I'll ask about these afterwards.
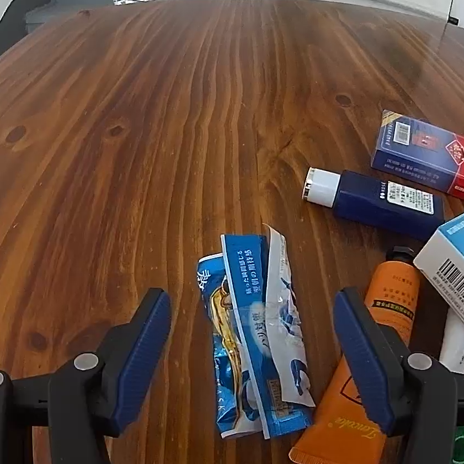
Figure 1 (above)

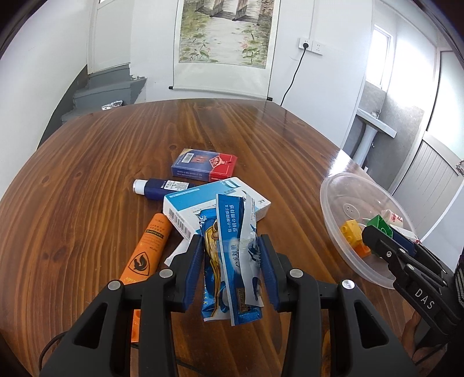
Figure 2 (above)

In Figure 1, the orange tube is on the right.
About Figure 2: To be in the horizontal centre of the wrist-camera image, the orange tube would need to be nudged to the right.
